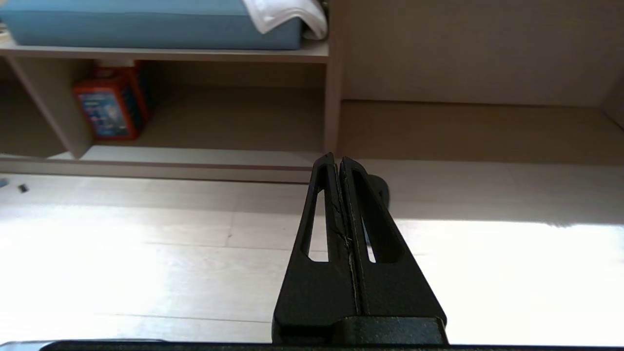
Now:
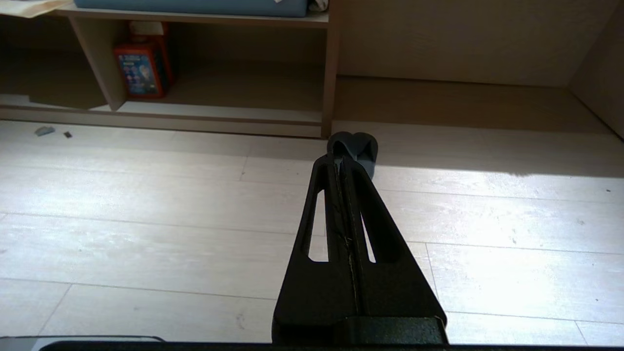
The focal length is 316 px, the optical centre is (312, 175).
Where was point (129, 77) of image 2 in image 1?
[94, 118]
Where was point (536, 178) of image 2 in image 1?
[580, 229]
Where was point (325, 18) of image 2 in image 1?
[324, 50]
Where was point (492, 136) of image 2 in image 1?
[522, 174]
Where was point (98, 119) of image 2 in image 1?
[59, 168]
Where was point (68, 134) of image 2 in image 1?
[23, 188]
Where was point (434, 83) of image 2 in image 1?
[448, 106]
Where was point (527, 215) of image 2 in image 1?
[578, 285]
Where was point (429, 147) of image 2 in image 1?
[450, 192]
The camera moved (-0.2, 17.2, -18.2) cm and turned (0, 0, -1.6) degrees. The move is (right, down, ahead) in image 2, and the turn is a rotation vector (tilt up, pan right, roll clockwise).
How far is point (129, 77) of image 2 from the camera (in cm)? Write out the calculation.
Same point in image 1: (94, 118)
Lens distortion: small
Corrected for the turn = (94, 118) rotated by (0, 0, 1.6) degrees = (96, 112)
Parallax in y = 112 - 77 = 35 px
Pixels from centre = 112 - 175 = -63 px
Depth = (focal length × move down - pixels from centre × move ahead) / parallax = (316 × 17.2 - (-63) × (-18.2)) / 35 = (5435.2 - 1146.6) / 35 = 4288.6 / 35 = 122.5 cm
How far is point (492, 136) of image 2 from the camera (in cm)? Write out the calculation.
Same point in image 1: (522, 174)
Lens distortion: small
Corrected for the turn = (522, 174) rotated by (0, 0, 1.6) degrees = (522, 180)
Parallax in y = 180 - 136 = 44 px
Pixels from centre = 180 - 175 = 5 px
Depth = (focal length × move down - pixels from centre × move ahead) / parallax = (316 × 17.2 - 5 × (-18.2)) / 44 = (5435.2 - (-91)) / 44 = 5526.2 / 44 = 125.6 cm
